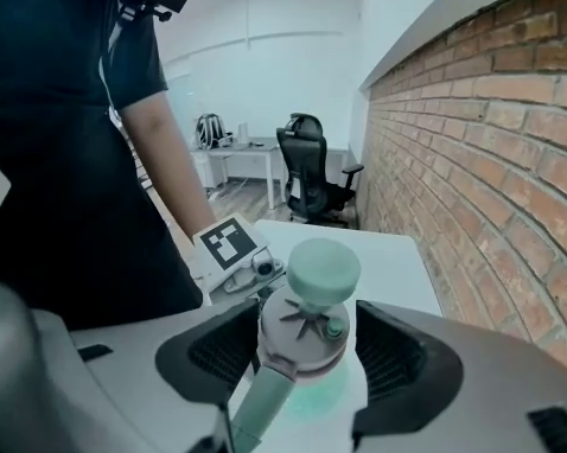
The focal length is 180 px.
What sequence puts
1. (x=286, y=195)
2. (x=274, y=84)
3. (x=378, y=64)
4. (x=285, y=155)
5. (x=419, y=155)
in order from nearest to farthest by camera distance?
(x=419, y=155), (x=378, y=64), (x=285, y=155), (x=286, y=195), (x=274, y=84)

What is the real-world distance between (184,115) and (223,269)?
11.353 ft

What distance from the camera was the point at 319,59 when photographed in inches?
65.52

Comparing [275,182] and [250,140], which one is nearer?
[250,140]

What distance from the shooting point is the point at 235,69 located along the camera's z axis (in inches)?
77.99

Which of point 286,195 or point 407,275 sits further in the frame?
point 286,195

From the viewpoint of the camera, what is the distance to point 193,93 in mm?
2320

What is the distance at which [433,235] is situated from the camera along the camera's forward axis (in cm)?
42.9

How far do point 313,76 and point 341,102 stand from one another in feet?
1.582

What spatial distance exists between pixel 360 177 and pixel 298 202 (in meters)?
1.009

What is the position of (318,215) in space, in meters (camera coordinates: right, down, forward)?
(0.289, -0.092, 1.465)

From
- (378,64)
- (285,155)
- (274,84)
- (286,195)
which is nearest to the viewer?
(378,64)

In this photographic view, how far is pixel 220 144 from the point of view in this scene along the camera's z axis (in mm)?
2069

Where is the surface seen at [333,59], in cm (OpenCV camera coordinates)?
(55.7, -202.5, 162.1)

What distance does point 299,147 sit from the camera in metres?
1.211

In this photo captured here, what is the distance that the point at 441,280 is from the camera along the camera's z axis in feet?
1.172

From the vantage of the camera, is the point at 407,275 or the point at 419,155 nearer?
the point at 407,275

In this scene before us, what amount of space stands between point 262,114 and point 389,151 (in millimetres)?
1978

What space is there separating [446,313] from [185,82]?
147.56 inches

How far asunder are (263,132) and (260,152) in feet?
2.598

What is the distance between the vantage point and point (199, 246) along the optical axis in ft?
0.669

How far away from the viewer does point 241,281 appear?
21.1 cm

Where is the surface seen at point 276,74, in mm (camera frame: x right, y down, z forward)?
(-136, -1970, 1897)
